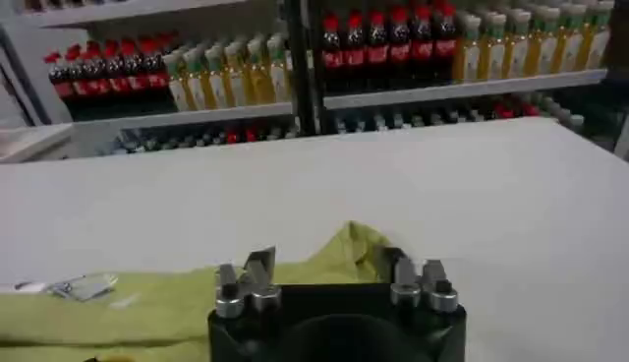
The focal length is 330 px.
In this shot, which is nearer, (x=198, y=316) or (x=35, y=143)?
(x=198, y=316)

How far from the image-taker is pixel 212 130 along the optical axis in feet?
4.549

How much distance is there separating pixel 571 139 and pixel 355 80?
0.699 meters

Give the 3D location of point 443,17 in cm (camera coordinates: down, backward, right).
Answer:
(-51.9, -98.7, 38.3)

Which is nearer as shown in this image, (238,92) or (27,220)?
(27,220)

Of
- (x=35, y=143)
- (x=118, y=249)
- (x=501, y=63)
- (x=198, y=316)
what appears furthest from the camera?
(x=501, y=63)

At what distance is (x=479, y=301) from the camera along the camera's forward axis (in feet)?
0.923

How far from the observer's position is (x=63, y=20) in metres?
1.047

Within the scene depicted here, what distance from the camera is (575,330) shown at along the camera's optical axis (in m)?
0.250

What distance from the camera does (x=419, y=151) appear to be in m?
0.541

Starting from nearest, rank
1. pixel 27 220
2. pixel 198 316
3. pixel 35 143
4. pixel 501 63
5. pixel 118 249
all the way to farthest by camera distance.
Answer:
pixel 198 316 < pixel 118 249 < pixel 27 220 < pixel 35 143 < pixel 501 63

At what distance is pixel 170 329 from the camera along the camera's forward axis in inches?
11.42

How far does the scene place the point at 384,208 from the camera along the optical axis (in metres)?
0.418

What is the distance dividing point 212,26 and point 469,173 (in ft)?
4.008

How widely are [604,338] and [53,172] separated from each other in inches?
33.43

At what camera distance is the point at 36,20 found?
1060mm

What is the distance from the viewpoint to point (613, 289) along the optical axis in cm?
27.7

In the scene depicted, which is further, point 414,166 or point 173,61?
point 173,61

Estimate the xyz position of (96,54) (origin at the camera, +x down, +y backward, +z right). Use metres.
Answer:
(-0.464, -1.129, -0.777)

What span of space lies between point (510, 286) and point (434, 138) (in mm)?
340

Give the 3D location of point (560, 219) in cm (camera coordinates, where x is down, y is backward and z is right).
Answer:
(3.6, -36.1, 27.1)

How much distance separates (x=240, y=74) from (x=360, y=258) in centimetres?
94.1

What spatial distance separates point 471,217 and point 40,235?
0.571m
